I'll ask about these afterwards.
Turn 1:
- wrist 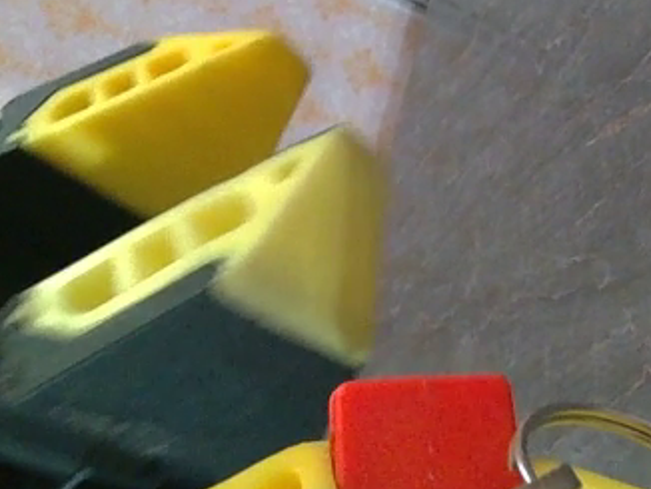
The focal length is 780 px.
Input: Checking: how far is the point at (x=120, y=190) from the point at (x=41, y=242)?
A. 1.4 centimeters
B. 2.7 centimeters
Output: B
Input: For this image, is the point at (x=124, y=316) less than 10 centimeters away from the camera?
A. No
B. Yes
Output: A
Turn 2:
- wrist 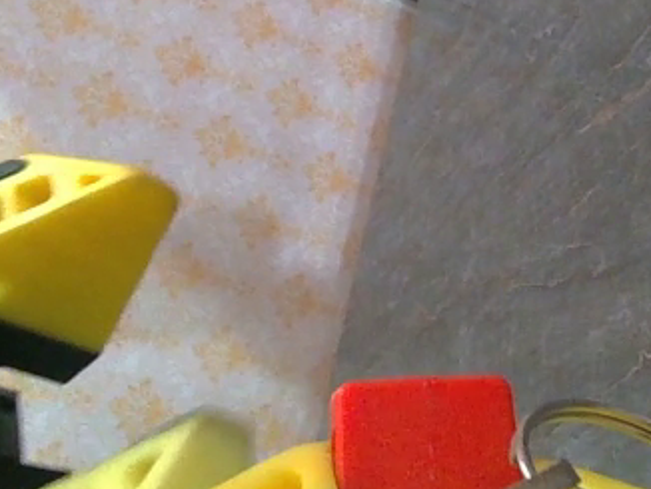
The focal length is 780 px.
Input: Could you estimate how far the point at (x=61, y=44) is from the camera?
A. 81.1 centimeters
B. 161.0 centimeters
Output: A
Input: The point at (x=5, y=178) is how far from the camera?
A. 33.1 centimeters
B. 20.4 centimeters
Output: B
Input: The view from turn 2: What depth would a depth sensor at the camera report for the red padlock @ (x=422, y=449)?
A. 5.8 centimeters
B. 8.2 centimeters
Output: B
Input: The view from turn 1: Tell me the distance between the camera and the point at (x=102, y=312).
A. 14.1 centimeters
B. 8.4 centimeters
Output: A
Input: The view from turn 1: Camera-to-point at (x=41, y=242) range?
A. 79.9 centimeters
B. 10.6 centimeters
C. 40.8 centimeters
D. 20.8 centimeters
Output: D
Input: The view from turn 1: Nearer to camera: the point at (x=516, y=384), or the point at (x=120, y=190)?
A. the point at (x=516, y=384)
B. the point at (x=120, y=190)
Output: B
